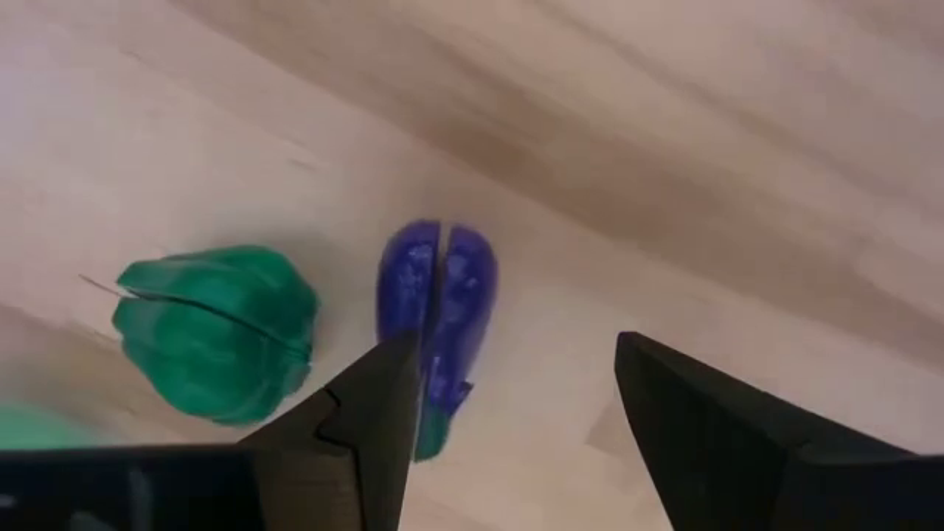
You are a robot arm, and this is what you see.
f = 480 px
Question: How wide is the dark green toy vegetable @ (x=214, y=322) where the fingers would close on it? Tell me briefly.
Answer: 5.1 centimeters or so.

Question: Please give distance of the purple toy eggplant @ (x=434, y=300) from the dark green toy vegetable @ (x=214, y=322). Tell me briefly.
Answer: Estimated: 5.3 centimeters.

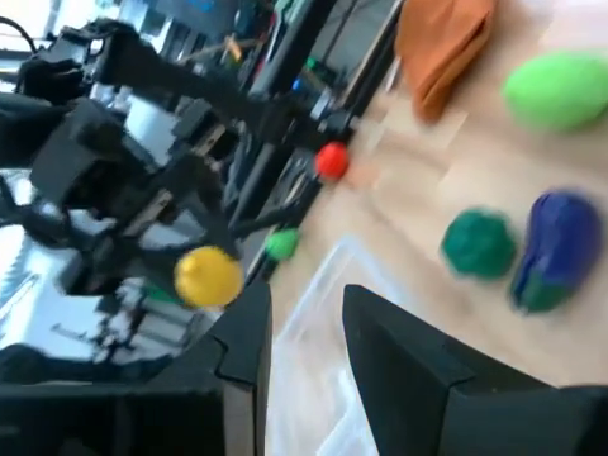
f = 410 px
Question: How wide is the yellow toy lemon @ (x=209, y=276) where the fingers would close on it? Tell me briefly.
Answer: 4.6 centimeters or so.

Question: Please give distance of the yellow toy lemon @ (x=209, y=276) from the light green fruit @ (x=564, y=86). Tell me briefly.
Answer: Estimated: 25.6 centimeters.

